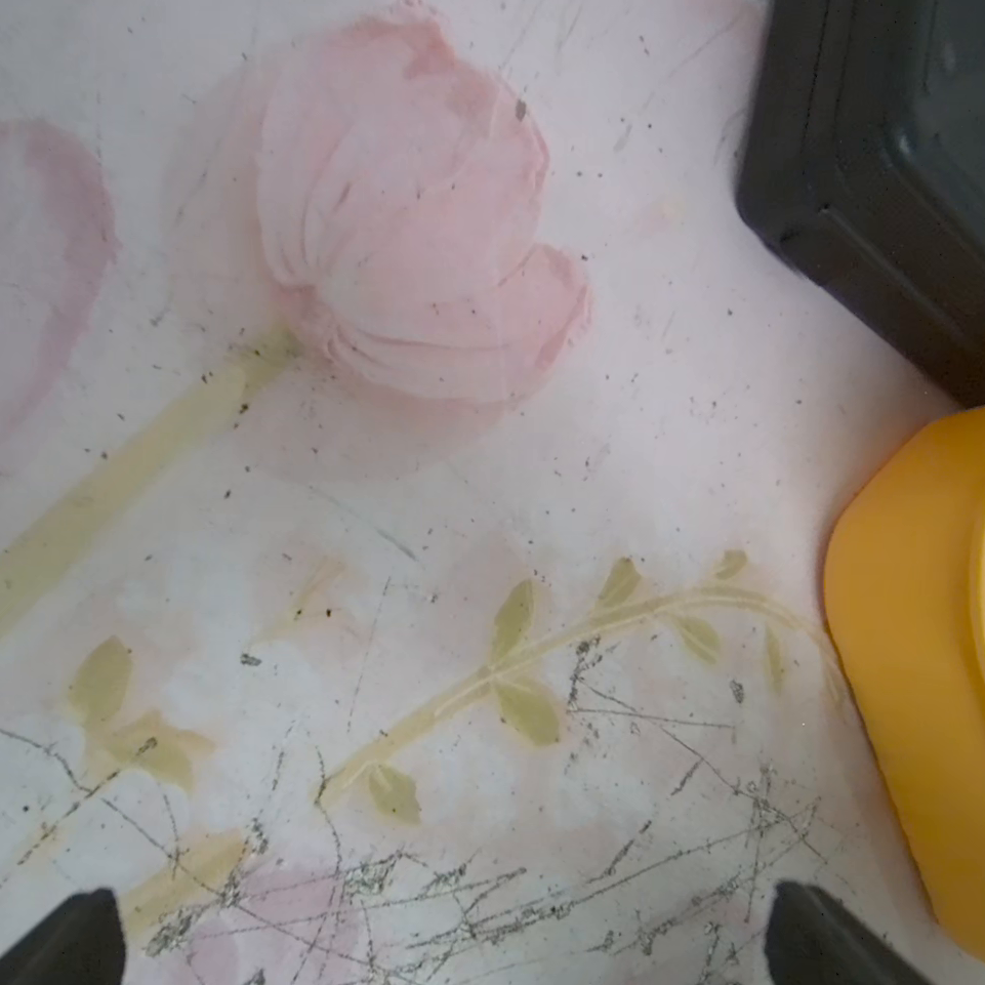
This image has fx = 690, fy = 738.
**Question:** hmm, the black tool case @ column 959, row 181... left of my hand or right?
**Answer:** Right, that's it.

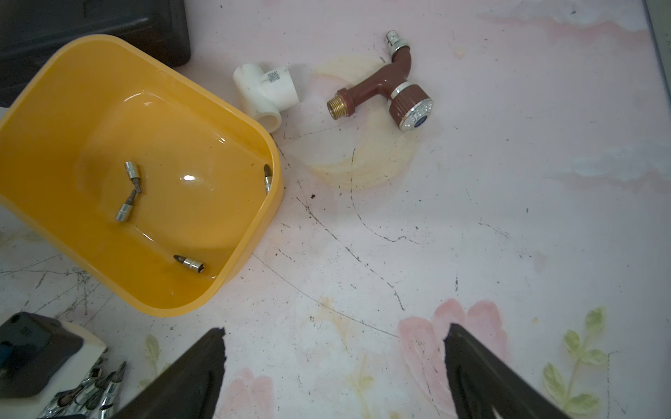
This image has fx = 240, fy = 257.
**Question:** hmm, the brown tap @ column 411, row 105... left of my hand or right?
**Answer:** Right, that's it.

